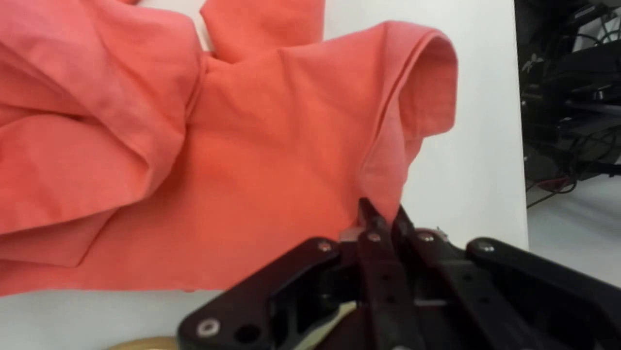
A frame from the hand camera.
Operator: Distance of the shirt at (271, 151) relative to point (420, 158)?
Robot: 14.0 centimeters
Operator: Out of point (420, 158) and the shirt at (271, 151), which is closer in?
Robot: the shirt at (271, 151)
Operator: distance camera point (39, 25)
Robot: 13.2 centimeters
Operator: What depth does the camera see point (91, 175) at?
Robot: 17.4 centimeters
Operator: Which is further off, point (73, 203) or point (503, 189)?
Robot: point (503, 189)
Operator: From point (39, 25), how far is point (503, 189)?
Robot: 33.6 centimeters
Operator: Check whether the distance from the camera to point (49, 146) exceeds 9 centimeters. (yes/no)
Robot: yes
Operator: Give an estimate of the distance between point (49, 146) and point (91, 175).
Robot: 2.3 centimeters
